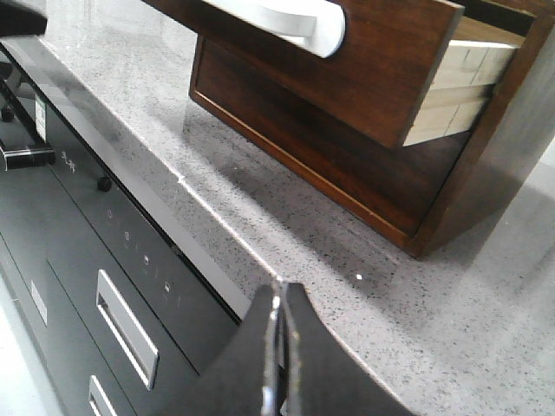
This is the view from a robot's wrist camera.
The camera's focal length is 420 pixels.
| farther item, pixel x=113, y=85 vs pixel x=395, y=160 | pixel x=113, y=85 |
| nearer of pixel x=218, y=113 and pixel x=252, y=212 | pixel x=252, y=212 |
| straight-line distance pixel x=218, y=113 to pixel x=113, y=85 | 13.1 cm |
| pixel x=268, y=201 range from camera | 38.2 cm |
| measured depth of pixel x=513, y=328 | 32.2 cm |
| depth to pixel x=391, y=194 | 36.4 cm |
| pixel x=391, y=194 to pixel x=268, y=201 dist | 10.8 cm |
